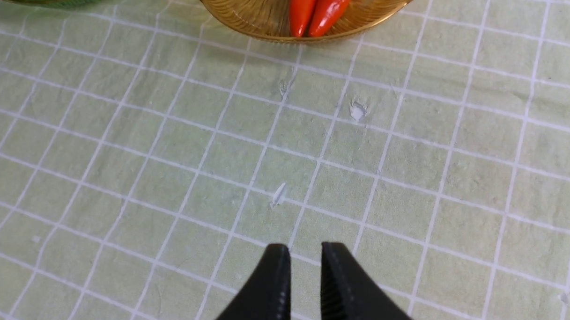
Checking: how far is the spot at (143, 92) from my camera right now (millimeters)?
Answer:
~394 mm
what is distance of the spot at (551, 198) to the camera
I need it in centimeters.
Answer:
~31.1 cm
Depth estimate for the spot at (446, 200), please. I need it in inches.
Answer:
~12.6 in
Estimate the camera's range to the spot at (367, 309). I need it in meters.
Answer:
~0.080 m
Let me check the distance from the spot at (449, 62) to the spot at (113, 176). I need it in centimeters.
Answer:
~30.3 cm
